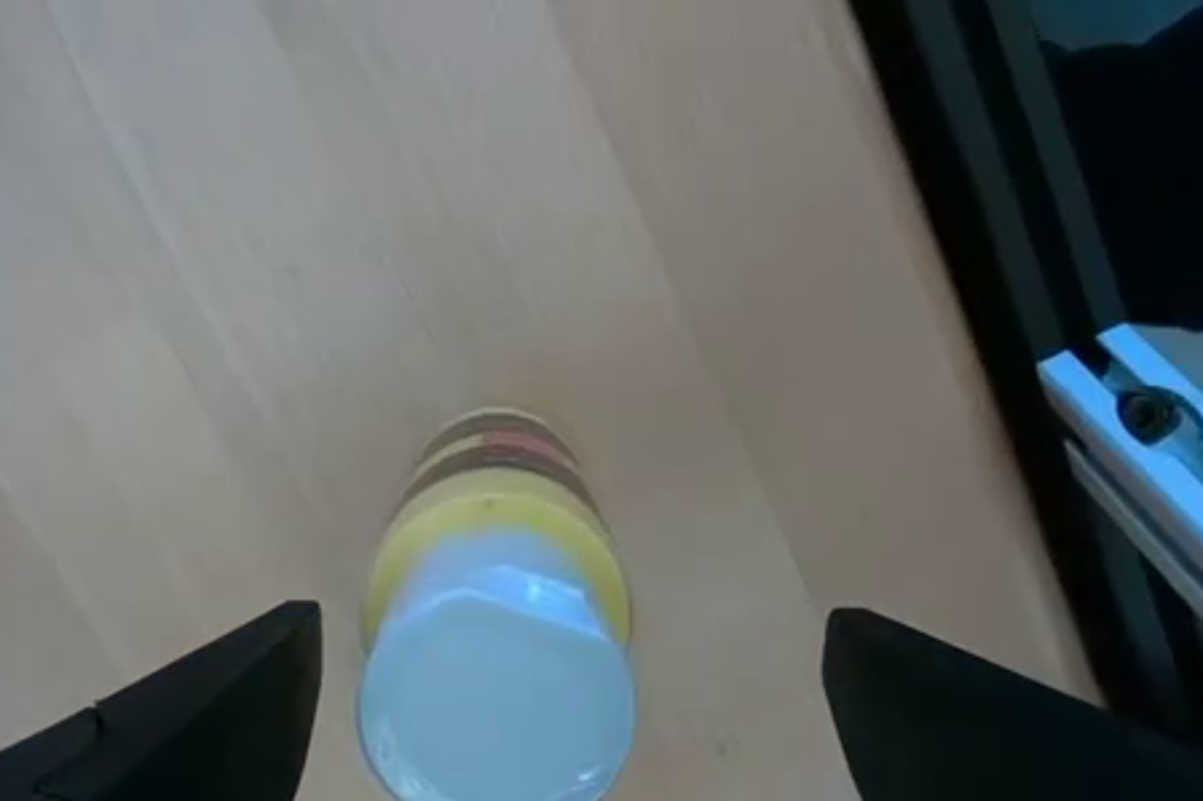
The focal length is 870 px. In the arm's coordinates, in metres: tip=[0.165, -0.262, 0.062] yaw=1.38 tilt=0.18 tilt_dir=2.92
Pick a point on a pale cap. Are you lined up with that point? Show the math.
Pale cap: pixel (497, 657)
Spot straight below the gripper: (570, 641)
Offset right in the image ≈ -0.009 m
Offset up in the image ≈ 0.008 m
Image right, in the arm's axes = (cos(yaw), sin(yaw)) = (cos(1.38), sin(1.38)) = (0.190, 0.982)
Image up, in the arm's axes = (-sin(yaw), cos(yaw)) = (-0.982, 0.190)
Move = offset right · image right + offset up · image up = -0.009 · (0.190, 0.982) + 0.008 · (-0.982, 0.190) = (-0.010, -0.007) m
New position = tip + move = (0.165, -0.262) + (-0.010, -0.007) = (0.155, -0.269) m
Distance to move = √((-0.010)² + (-0.007)²) = 0.012 m
Lined up (within 0.02 m)? 0.012 < 0.02, so yes
